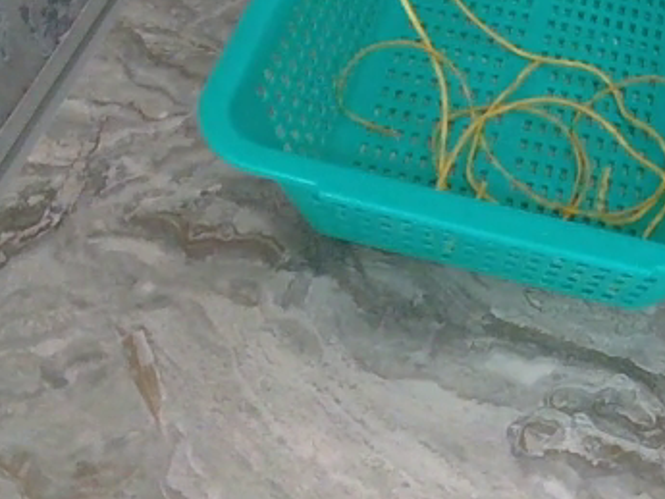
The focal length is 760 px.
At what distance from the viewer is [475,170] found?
0.43m

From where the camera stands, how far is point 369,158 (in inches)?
17.47

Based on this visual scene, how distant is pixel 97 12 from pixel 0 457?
1.076ft

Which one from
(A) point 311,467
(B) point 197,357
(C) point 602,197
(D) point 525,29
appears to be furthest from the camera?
(D) point 525,29

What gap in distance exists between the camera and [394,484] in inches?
13.78

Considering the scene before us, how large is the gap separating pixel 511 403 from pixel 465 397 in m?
0.02

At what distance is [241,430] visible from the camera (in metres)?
0.37

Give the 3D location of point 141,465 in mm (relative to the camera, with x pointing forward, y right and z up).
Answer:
(363, -87, -100)

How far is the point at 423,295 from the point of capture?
15.73 inches

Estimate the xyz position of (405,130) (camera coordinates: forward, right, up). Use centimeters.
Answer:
(45.2, 4.4, 7.1)

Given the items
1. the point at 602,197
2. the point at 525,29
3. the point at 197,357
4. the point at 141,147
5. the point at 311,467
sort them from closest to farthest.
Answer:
the point at 311,467 → the point at 197,357 → the point at 602,197 → the point at 141,147 → the point at 525,29

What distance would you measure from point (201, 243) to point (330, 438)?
13.0cm

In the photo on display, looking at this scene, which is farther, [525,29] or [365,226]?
[525,29]

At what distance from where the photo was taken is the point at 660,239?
40.3 cm

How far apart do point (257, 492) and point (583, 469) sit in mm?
154

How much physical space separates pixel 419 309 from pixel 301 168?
4.67 inches

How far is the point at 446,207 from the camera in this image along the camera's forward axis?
0.30 m

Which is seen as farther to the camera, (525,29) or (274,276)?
(525,29)

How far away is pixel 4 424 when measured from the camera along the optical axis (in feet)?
1.24

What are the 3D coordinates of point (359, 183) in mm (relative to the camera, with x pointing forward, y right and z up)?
(309, 12, 26)

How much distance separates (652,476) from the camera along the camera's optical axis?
0.34m

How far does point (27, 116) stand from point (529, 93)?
0.32 m

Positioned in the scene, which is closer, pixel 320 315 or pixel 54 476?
pixel 54 476
